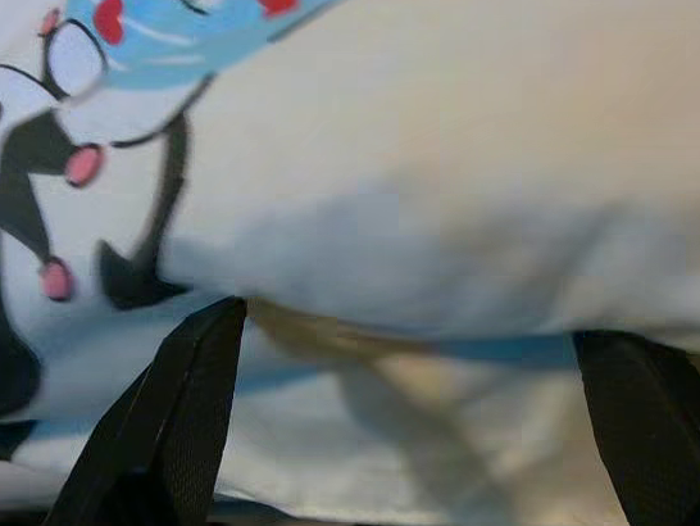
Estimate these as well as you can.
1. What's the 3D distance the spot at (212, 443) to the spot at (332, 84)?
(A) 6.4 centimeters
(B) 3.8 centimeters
A
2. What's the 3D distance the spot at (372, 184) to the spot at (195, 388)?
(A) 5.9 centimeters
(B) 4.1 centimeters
B
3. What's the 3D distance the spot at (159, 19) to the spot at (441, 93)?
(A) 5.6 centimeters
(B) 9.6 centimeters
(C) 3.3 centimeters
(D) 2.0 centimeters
B
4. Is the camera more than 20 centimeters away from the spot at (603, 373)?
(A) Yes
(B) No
B
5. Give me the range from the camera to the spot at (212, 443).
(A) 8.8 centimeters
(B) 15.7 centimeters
A
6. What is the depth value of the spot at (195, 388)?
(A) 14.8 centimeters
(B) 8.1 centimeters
B
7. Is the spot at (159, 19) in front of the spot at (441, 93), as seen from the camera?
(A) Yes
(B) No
B
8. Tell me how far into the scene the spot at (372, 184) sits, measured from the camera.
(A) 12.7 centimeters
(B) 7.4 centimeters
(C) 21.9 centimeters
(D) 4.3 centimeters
B
